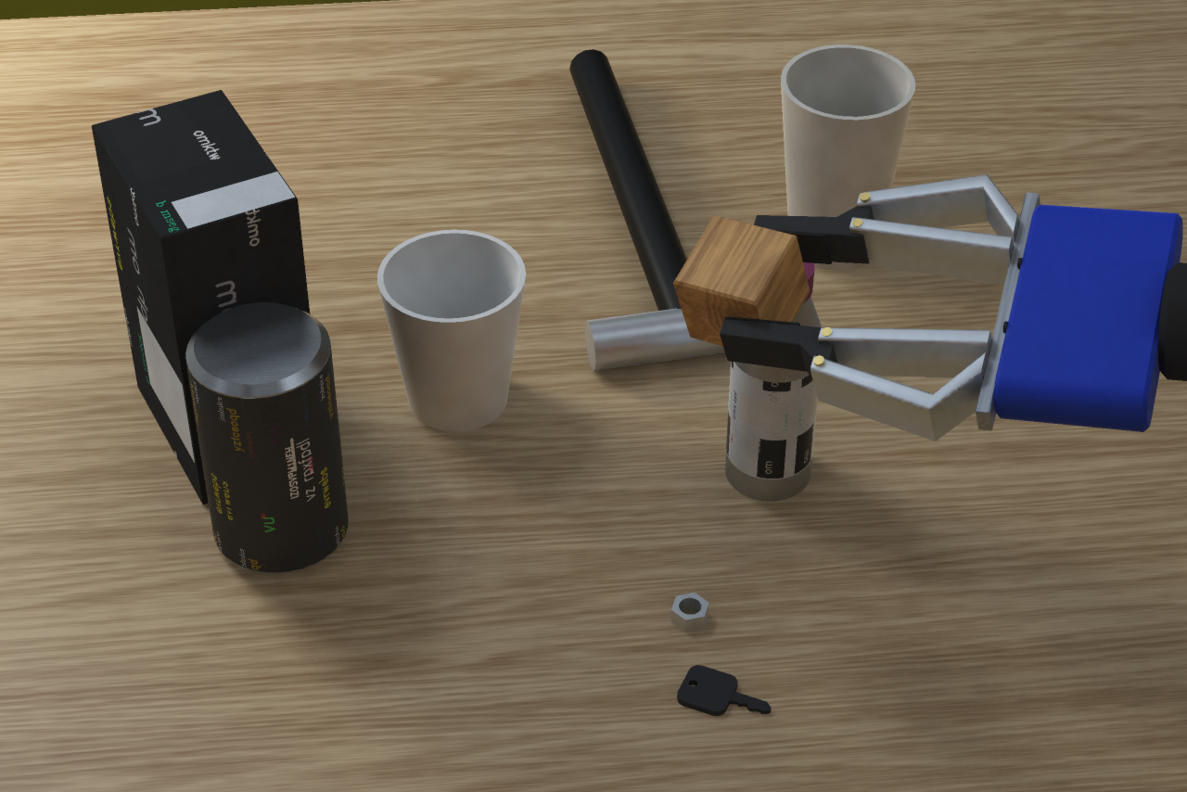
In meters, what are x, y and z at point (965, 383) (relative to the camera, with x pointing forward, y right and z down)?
(0.915, 0.151, -0.005)

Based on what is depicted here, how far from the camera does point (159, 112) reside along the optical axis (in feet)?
3.571

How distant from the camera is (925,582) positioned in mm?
1088

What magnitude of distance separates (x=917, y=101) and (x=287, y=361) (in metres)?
0.529

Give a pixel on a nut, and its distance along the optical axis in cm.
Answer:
[690, 605], 107.2 cm

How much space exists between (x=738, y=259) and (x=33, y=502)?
0.393m

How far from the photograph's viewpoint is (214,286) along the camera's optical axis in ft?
3.432

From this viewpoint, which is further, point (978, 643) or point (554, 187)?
point (554, 187)

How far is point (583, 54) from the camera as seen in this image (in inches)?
54.64

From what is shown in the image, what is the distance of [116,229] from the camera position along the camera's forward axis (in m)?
1.107

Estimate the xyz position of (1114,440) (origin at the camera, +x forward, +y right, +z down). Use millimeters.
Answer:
(1163, 268, 23)

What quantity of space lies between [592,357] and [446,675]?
22.6cm

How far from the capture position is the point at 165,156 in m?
1.062

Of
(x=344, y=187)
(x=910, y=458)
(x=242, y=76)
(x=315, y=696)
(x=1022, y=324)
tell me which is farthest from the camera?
(x=242, y=76)

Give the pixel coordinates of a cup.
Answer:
(842, 144)

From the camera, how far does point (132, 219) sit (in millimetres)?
1062

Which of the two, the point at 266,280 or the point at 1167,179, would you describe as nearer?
the point at 266,280

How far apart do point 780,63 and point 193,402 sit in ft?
1.745

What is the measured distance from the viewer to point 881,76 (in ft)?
4.072
